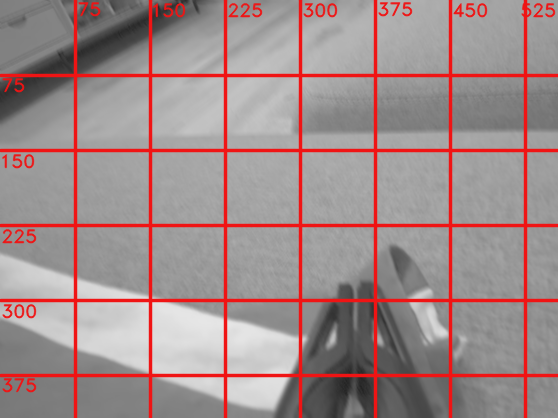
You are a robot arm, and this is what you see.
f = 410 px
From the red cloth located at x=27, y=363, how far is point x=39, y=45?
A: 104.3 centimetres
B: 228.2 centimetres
B: 228.2 centimetres

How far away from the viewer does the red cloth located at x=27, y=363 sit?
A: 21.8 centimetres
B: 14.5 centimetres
B: 14.5 centimetres

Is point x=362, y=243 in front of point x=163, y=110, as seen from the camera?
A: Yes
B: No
A: Yes

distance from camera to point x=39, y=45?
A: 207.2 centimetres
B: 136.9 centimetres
A: 207.2 centimetres

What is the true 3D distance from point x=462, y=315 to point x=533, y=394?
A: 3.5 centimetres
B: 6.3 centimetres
A: 3.5 centimetres

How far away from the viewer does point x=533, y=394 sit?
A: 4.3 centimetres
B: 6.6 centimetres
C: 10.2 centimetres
C: 10.2 centimetres

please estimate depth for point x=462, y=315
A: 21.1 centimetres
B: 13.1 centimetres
B: 13.1 centimetres

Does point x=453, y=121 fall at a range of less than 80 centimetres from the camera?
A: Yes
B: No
A: Yes

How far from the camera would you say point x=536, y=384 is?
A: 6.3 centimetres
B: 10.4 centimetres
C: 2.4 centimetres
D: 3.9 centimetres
B: 10.4 centimetres

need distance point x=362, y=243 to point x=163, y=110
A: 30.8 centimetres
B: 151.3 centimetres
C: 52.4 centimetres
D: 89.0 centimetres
B: 151.3 centimetres

